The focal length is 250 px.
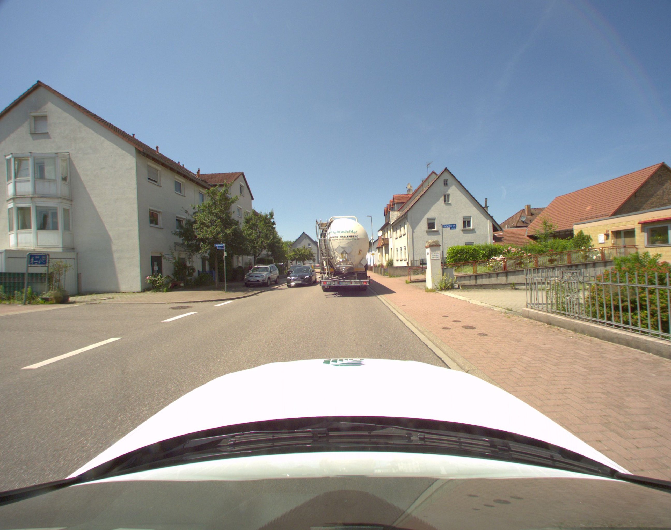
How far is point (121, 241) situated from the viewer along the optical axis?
14506 mm

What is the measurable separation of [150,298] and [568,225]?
125 ft

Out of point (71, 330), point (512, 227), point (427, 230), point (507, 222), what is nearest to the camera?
point (71, 330)

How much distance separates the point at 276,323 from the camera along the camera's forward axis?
6504 mm

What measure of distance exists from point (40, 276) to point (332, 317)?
13.3 m

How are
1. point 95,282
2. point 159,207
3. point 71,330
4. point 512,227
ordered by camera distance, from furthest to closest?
point 512,227
point 159,207
point 95,282
point 71,330

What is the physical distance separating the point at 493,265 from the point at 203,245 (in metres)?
19.7

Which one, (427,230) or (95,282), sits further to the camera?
(427,230)

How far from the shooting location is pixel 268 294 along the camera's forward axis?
1437 cm

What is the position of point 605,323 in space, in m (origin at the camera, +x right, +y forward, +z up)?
(4.64, 4.39, -1.04)

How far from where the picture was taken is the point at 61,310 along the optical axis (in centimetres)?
882

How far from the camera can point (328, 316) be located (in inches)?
291

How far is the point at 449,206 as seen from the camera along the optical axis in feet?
90.0

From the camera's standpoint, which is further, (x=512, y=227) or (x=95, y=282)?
(x=512, y=227)

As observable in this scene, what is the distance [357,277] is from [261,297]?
4.94 m

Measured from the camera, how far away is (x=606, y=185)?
2744 cm

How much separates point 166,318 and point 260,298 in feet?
16.2

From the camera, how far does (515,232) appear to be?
34.4 m

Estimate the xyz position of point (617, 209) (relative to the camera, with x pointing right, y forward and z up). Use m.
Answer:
(25.59, 23.21, 4.96)

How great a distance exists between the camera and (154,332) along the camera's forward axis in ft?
20.0

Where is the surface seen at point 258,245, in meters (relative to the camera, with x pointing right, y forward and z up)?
(-7.31, 22.35, 1.58)

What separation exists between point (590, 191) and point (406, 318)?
36617mm

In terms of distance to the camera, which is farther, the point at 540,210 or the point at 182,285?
the point at 540,210
